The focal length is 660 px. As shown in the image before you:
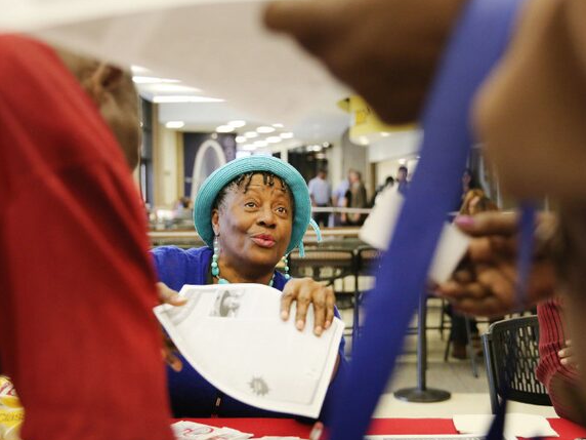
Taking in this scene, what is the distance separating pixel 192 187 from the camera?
2067cm

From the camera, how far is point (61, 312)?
536 millimetres

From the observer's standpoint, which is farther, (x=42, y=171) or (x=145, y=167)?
(x=145, y=167)

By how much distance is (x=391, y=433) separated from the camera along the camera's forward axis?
1.43 metres

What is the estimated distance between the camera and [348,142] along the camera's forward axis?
21.7 m

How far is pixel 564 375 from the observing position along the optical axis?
157 cm

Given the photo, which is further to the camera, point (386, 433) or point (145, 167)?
point (145, 167)

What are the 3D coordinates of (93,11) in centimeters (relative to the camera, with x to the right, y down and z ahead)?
(-15, -15, 48)

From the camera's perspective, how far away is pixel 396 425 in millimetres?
1496

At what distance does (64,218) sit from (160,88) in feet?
45.2

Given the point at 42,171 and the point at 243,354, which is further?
the point at 243,354

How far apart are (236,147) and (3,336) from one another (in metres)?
22.1

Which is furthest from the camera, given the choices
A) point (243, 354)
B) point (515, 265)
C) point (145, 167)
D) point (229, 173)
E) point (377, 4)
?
point (145, 167)

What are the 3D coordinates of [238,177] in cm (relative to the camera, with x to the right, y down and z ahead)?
(-18, -13, 211)

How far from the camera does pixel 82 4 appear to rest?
0.49 m

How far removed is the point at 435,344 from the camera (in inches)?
245

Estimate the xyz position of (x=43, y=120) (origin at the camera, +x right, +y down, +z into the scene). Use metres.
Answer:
(-0.21, -0.08, 0.54)

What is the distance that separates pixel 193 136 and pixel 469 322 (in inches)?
662

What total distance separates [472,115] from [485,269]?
11.1 inches

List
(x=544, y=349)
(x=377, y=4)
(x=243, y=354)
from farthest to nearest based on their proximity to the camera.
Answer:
(x=544, y=349) > (x=243, y=354) > (x=377, y=4)

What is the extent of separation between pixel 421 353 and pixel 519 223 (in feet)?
12.5

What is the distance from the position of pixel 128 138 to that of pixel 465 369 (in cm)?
481

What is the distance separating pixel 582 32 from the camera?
0.38 metres
